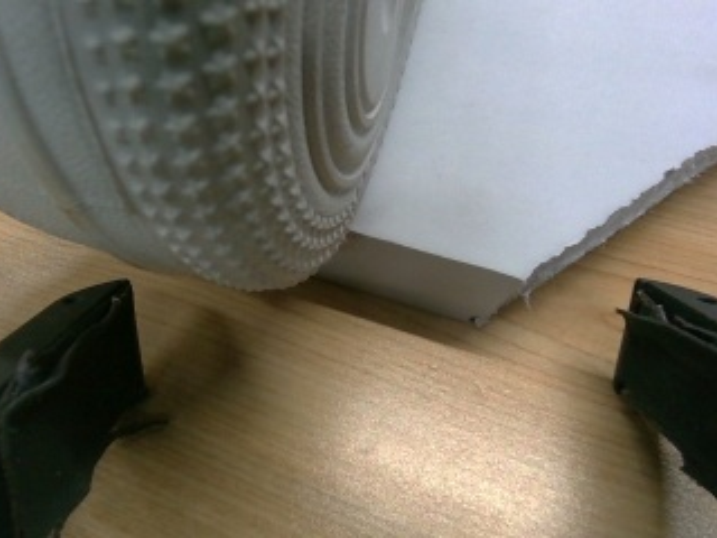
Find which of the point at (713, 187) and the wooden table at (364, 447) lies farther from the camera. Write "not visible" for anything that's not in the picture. The point at (713, 187)
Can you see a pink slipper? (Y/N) N
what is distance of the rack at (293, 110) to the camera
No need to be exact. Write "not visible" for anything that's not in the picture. not visible
